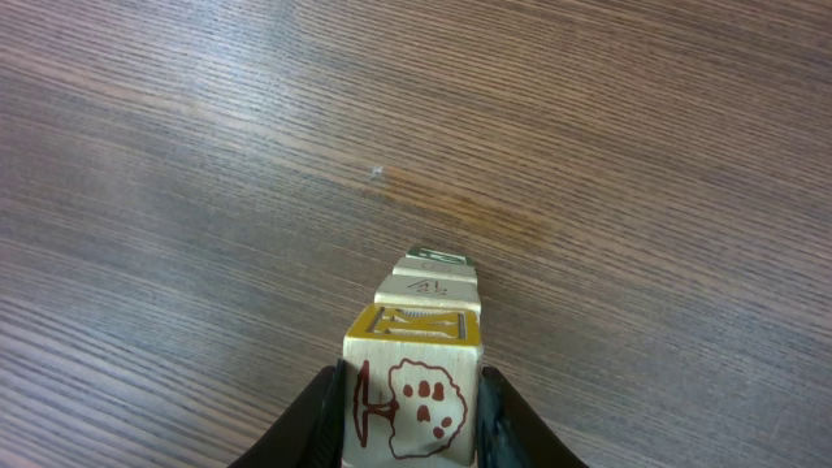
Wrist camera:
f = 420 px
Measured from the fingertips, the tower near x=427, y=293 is 4cm away.
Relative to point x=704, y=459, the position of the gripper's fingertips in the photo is higher.
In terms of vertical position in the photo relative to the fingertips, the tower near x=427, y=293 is further up.
